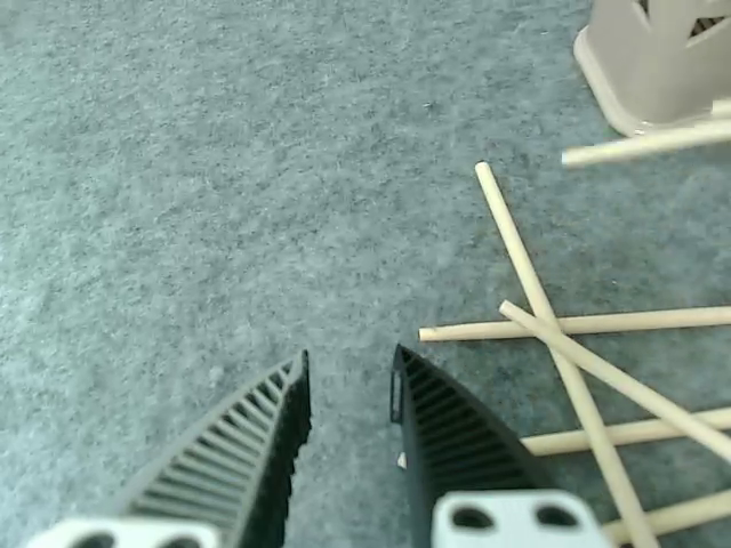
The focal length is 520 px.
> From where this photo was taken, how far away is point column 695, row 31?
approximately 14.8 centimetres
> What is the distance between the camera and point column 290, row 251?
approximately 17.5 centimetres
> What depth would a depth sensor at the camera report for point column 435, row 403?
approximately 10.9 centimetres
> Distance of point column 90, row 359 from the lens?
approximately 16.8 centimetres
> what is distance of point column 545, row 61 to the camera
approximately 19.3 centimetres
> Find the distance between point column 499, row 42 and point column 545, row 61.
approximately 1.9 centimetres
